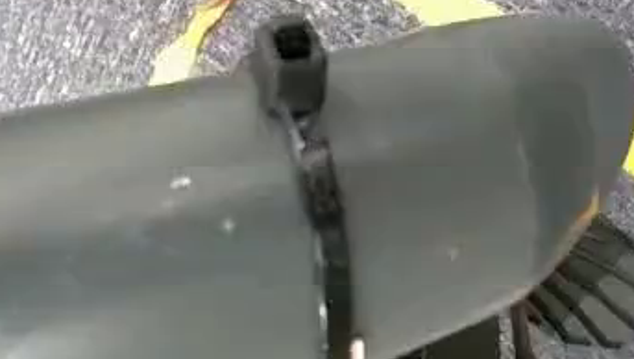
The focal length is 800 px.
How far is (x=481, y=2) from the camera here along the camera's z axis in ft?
1.958

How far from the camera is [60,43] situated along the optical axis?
862 mm

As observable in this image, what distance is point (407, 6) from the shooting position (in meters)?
0.630

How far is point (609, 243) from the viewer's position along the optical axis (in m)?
0.566

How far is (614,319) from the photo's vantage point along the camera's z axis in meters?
0.573
